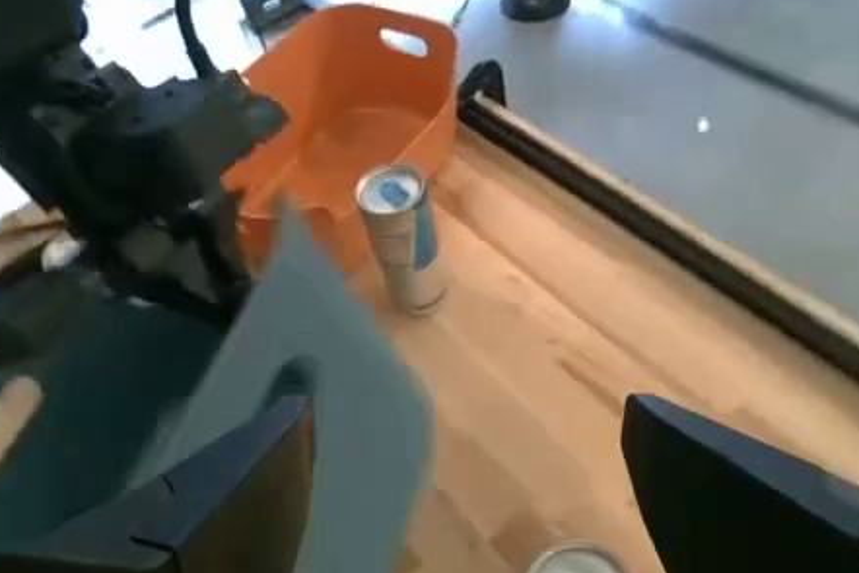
camera-to-silver can distance - 47 cm
the silver can_width - 5 cm
